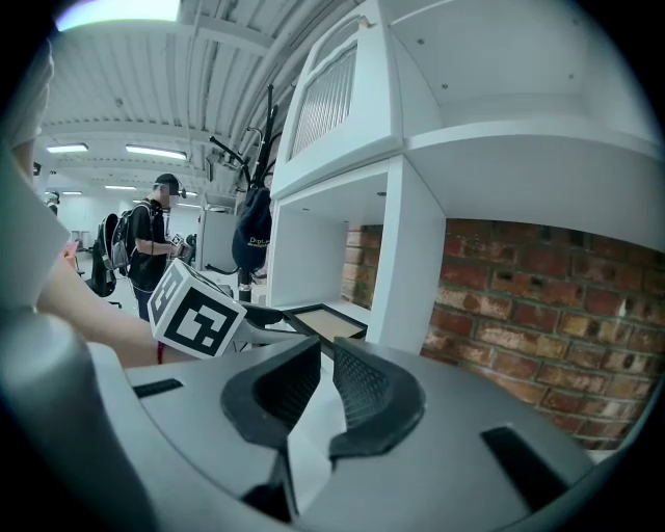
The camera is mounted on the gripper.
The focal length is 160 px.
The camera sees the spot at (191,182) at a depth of 289.3 cm.
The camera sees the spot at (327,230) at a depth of 41.9 cm.
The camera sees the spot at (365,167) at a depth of 15.3 cm.
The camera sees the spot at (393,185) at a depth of 12.9 cm.
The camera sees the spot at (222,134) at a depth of 184.6 cm.
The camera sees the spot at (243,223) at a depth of 45.0 cm.
